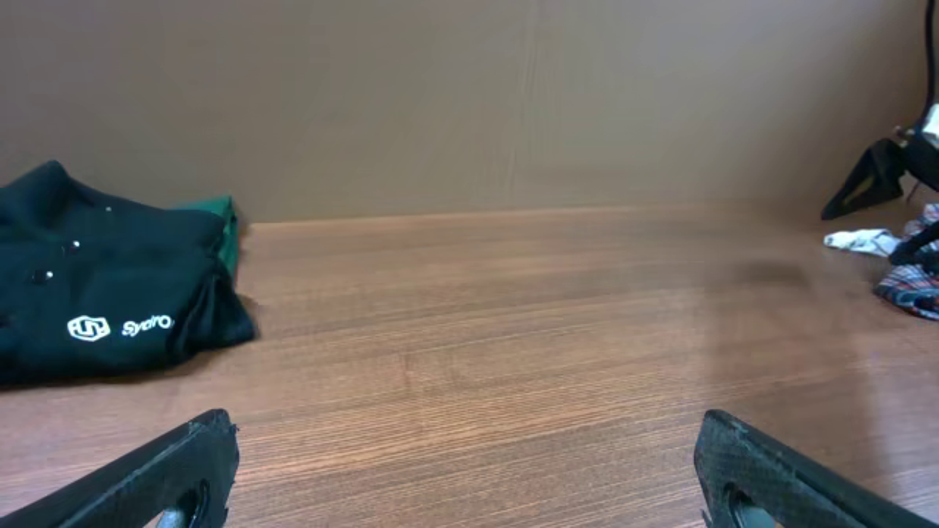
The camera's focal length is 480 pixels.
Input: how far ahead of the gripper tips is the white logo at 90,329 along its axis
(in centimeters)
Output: 20.5 centimeters
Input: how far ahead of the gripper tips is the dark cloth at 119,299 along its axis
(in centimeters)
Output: 23.2 centimeters
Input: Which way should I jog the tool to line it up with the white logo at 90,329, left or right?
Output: left
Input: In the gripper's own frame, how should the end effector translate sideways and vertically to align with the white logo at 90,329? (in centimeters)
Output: left by 26.7 centimeters and down by 11.3 centimeters
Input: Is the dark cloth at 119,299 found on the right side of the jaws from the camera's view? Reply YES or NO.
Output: NO
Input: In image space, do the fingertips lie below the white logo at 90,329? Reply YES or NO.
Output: YES
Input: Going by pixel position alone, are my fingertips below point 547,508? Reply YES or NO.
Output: NO
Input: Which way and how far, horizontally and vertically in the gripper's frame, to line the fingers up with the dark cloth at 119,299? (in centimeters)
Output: left by 26.1 centimeters and down by 10.5 centimeters
